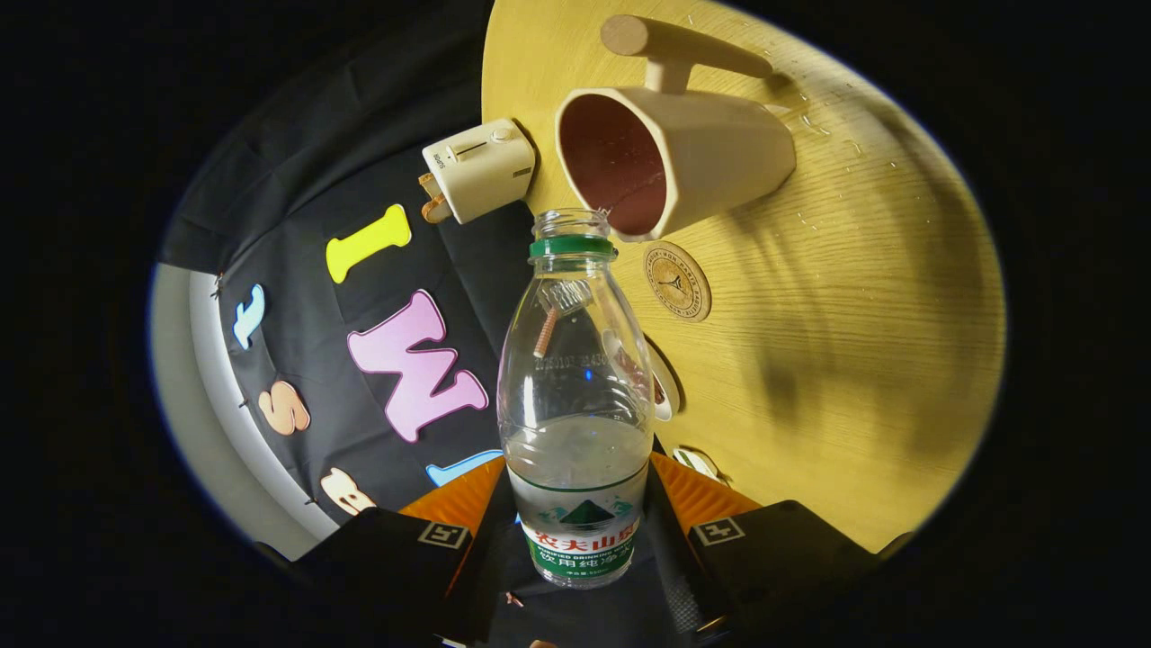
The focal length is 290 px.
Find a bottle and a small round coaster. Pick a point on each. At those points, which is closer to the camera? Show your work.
Bottle: at (573, 390), depth ≈ 9.1 cm
Small round coaster: at (677, 280), depth ≈ 28.1 cm
Depths: 9.1 < 28.1
Answer: bottle
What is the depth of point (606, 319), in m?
0.10
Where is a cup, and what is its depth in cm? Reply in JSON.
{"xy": [673, 154], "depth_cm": 7.7}
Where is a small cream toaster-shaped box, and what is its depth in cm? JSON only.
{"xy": [481, 163], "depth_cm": 33.4}
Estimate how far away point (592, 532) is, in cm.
9.0
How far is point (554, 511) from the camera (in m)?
0.09
